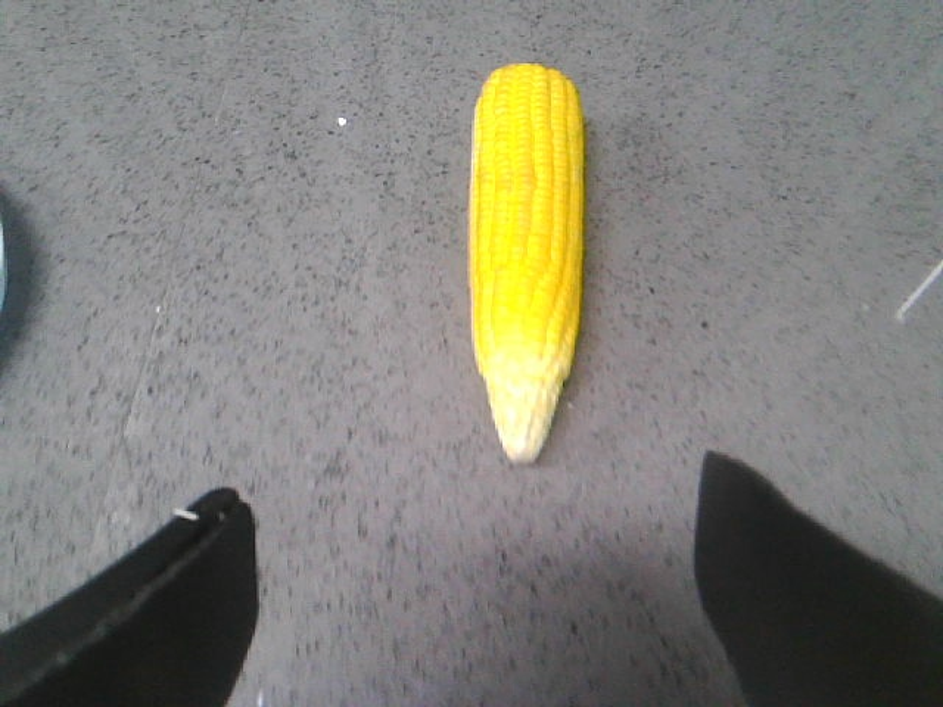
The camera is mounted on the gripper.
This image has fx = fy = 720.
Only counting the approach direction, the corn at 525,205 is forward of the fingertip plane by 19.0 centimetres.
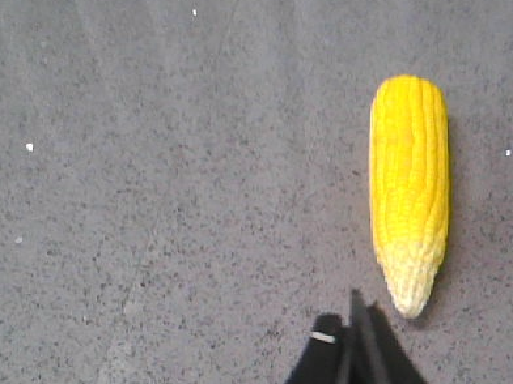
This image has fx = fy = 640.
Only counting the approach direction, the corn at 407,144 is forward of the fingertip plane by 26.8 centimetres.
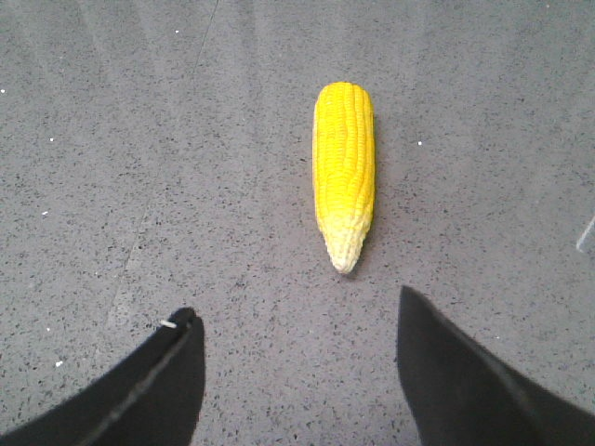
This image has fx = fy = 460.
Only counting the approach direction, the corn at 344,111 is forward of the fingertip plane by 27.4 centimetres.
